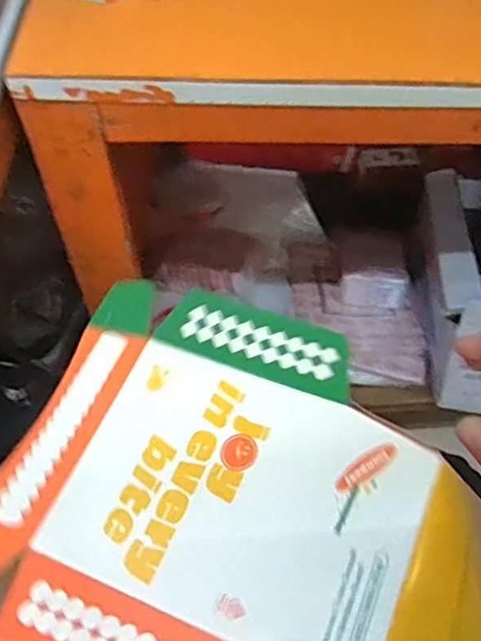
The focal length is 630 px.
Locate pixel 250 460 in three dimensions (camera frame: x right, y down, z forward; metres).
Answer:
(0.005, 0.063, 0.289)

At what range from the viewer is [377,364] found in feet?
3.83

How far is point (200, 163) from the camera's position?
1490mm

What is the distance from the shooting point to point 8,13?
0.68m

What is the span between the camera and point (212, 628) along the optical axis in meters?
0.26

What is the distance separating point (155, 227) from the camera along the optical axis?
154.4 centimetres

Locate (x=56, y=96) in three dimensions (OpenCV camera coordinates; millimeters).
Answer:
(-179, -221, 631)

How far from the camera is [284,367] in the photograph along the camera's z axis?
0.31 m

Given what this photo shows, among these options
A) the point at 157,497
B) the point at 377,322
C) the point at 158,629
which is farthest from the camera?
the point at 377,322

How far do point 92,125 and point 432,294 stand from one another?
71.1 cm

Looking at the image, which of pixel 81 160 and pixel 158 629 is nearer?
pixel 158 629

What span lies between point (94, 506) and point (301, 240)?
47.05 inches

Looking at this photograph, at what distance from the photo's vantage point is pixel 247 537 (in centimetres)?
27.3

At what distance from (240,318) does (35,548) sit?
139 mm

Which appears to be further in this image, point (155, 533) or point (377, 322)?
point (377, 322)

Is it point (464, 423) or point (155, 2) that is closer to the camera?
point (464, 423)

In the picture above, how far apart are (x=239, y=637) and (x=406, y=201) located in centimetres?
145.1

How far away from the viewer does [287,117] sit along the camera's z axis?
0.67 m

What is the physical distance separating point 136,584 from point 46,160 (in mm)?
538

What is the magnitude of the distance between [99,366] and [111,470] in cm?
5.5

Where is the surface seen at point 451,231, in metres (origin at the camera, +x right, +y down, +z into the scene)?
(0.396, -0.167, 1.146)

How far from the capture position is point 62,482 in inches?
11.92

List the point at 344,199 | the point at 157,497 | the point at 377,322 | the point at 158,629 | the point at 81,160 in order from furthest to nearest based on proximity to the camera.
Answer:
the point at 344,199 → the point at 377,322 → the point at 81,160 → the point at 157,497 → the point at 158,629
